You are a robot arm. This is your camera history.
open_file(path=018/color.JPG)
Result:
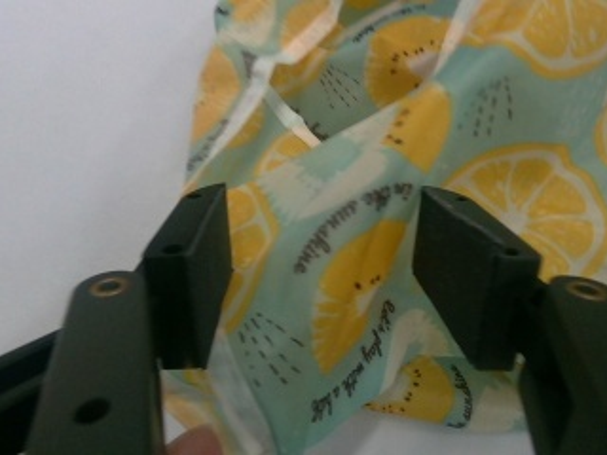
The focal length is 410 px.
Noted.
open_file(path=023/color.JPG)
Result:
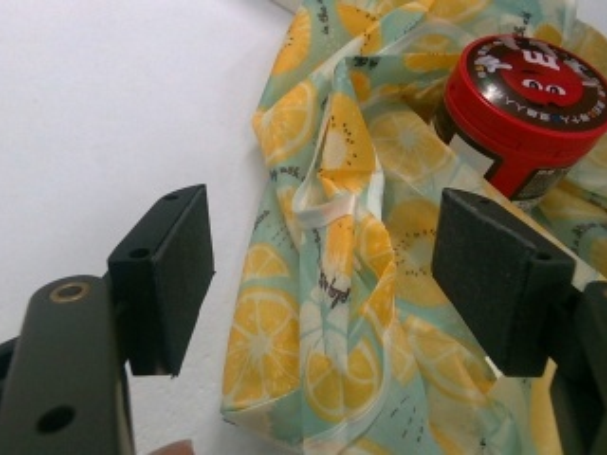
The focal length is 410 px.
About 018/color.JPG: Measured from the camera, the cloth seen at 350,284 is 4.0 in away.
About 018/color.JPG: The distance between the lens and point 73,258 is 7.1 in.
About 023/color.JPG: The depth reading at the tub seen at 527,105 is 6.1 in.
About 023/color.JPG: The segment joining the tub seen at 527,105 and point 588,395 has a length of 4.7 in.
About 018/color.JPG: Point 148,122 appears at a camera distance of 8.9 in.
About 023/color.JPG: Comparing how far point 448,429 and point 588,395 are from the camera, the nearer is point 588,395.
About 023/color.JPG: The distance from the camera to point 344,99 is 6.8 in.
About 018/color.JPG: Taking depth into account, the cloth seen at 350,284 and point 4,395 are 2.8 in apart.
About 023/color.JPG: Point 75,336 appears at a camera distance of 2.4 in.
